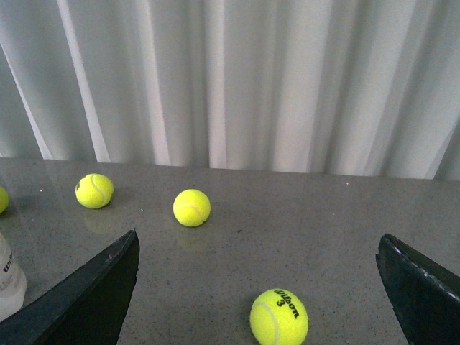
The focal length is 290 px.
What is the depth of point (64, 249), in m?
0.476
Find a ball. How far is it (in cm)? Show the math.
Location: (278, 318)
Opposite edges: (250, 316), (307, 316)
Size in the image = 307 - 250 = 57 px
Real size ≈ 6.6 cm
Depth = focal length * real size / size in the image = 290 * 6.6 / 57 = 33.6 cm
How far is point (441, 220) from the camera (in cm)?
56.7
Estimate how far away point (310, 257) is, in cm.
47.1
